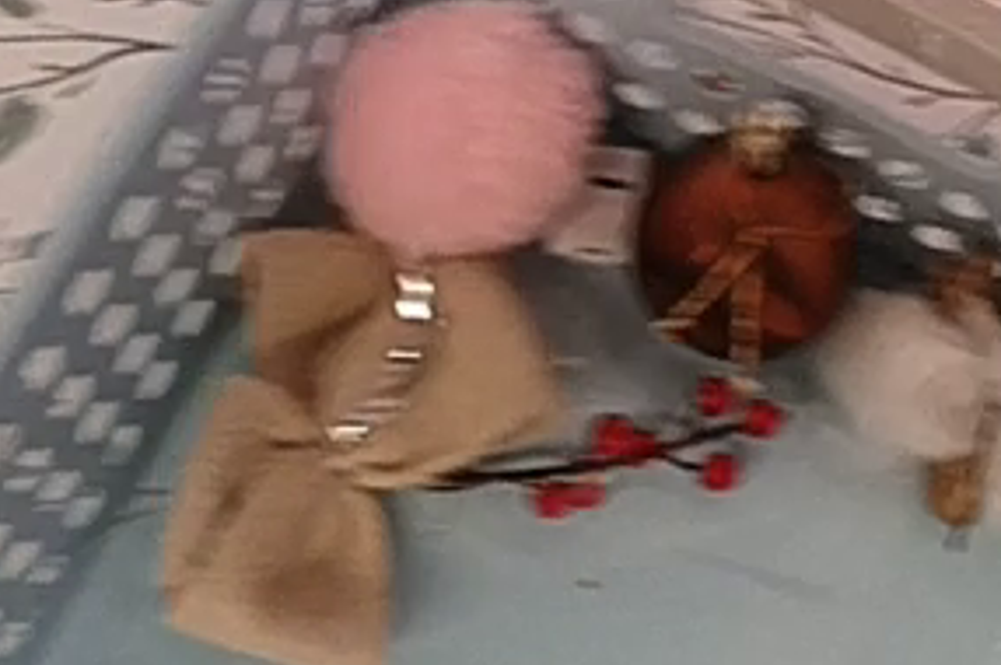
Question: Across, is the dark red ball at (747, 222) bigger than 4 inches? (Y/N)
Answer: N.

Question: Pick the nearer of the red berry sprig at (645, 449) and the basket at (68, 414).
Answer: The basket.

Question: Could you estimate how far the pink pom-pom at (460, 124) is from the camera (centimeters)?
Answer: About 22.7 centimeters.

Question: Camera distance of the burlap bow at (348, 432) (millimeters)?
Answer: About 234 millimeters.

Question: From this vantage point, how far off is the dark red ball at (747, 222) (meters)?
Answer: About 0.227 meters.

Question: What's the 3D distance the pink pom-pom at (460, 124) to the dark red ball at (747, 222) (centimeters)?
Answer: About 6.0 centimeters.

